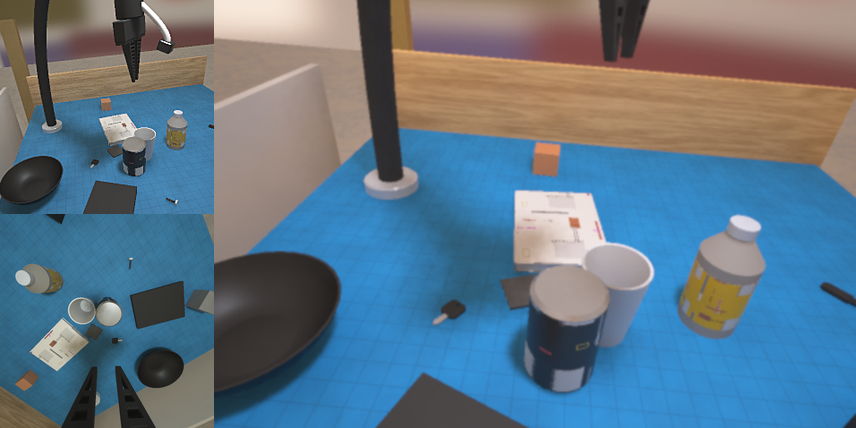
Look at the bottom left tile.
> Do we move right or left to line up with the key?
Right.
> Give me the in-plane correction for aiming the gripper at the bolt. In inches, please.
3.3 inches to the right; 4.8 inches up.
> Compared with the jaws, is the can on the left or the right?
Right.
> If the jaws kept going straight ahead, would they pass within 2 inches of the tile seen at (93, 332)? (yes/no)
No.
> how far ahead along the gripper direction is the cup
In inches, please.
Approximately 11.7 inches.
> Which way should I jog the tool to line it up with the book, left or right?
Left.
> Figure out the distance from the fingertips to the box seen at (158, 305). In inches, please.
Approximately 13.7 inches.
